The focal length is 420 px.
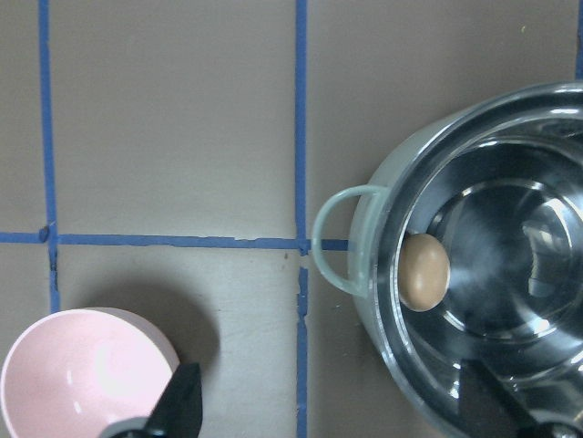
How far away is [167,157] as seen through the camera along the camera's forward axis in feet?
1.290

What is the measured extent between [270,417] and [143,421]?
0.118m

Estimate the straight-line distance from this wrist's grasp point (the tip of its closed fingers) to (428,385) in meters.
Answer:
0.134

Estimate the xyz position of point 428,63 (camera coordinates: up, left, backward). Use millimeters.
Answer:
(138, -119, -372)

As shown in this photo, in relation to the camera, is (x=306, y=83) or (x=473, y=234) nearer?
(x=473, y=234)

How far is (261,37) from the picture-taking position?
380 millimetres

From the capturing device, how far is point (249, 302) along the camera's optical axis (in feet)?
1.305

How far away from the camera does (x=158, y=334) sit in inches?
14.20

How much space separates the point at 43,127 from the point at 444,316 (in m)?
0.401

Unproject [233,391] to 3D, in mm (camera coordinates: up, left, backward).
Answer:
(-163, 58, -405)

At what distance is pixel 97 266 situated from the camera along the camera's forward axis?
40.5cm

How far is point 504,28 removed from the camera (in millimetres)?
366

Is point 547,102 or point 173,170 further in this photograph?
point 173,170

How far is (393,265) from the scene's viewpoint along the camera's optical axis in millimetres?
263

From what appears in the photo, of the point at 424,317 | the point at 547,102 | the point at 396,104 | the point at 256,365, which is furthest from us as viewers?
the point at 256,365

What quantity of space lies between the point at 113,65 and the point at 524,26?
0.368 m

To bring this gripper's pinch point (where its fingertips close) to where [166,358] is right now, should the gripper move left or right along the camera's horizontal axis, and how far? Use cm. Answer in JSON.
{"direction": "left", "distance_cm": 11.4}

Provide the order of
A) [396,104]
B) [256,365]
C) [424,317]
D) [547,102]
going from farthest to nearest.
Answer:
1. [256,365]
2. [396,104]
3. [424,317]
4. [547,102]

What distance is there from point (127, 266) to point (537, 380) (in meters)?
0.367

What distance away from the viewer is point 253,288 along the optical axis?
15.61 inches

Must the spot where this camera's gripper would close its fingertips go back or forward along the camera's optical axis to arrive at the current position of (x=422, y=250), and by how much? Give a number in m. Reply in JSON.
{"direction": "forward", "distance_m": 0.149}

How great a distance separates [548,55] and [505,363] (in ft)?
0.870

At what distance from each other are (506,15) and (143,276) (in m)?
0.402

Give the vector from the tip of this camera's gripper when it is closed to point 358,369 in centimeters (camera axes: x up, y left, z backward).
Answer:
(-8.1, -4.8, -23.5)

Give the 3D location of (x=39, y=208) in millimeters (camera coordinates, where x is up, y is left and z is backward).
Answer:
(12, 244, -404)

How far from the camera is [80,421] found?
38.9 cm
